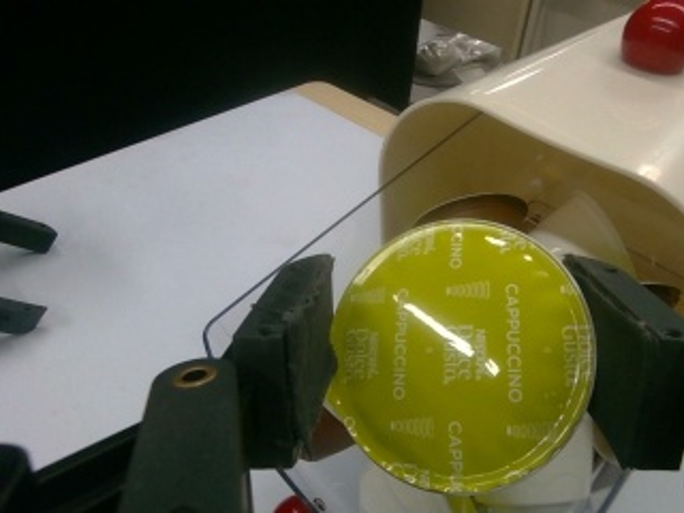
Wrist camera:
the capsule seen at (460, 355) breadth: 4.9 cm.
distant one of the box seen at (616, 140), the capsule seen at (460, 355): The box.
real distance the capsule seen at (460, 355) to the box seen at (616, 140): 7.7 cm.
